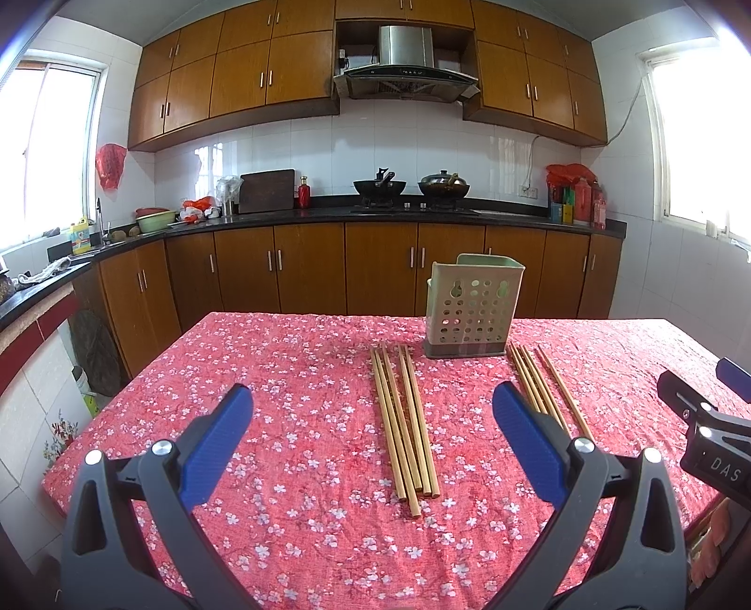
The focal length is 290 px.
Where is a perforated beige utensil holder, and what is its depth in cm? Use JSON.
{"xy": [473, 295], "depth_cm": 38.0}
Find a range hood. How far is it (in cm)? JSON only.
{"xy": [405, 72], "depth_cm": 124.2}
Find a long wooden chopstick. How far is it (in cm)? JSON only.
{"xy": [374, 356], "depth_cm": 41.6}
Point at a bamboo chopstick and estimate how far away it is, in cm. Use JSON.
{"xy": [410, 367], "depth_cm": 39.0}
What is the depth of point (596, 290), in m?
1.593
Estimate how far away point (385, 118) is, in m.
1.725
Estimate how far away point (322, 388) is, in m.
0.350
